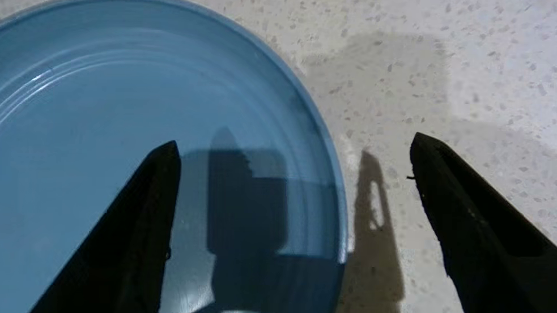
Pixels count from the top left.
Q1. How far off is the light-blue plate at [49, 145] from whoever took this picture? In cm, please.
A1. 19

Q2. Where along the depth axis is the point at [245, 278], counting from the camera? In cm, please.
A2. 17

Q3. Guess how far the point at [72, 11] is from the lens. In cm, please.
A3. 18

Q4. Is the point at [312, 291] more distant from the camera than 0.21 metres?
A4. no

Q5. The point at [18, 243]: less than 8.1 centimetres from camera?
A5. no

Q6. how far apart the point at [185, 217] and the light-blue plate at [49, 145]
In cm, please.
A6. 8

